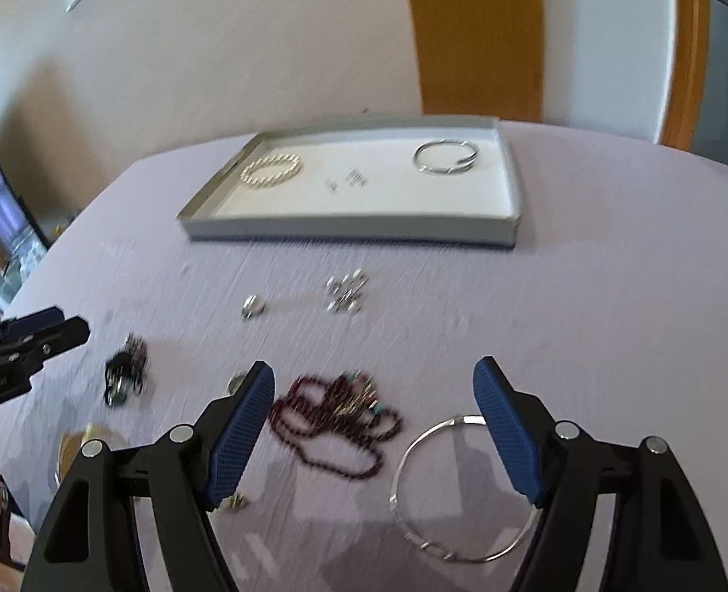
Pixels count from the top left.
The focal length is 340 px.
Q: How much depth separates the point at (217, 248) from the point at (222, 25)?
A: 6.5 centimeters
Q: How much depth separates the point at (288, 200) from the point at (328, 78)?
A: 9.0 centimeters
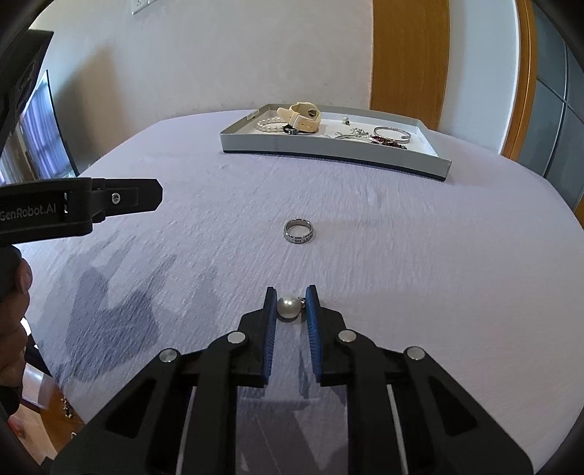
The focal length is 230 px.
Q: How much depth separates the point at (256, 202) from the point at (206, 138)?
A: 14.3 centimeters
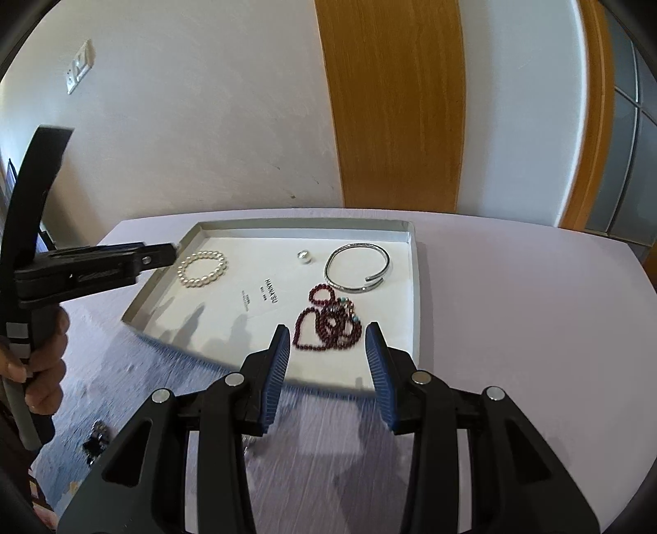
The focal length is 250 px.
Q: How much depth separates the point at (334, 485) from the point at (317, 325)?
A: 9.5 centimeters
